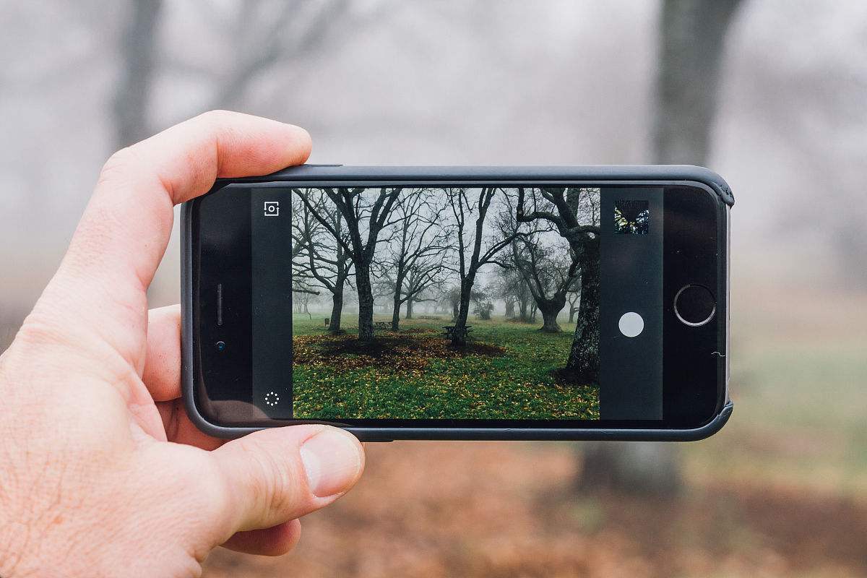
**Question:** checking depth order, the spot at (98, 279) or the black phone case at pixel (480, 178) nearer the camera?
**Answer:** the spot at (98, 279)

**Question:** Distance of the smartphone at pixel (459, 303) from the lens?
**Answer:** 172 mm

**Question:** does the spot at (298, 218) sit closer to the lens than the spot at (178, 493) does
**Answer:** no

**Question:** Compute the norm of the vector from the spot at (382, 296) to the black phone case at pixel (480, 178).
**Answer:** 40 mm

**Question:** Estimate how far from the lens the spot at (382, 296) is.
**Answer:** 172 mm

